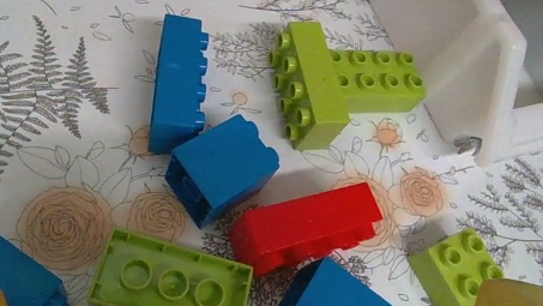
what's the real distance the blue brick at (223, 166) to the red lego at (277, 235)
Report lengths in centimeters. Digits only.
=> 3.8
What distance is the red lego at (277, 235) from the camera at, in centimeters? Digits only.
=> 19.6
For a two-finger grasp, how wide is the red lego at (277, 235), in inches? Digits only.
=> 1.1
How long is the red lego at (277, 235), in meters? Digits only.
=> 0.069
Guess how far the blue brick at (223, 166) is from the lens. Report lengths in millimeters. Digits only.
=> 205
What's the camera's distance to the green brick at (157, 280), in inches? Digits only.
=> 7.8
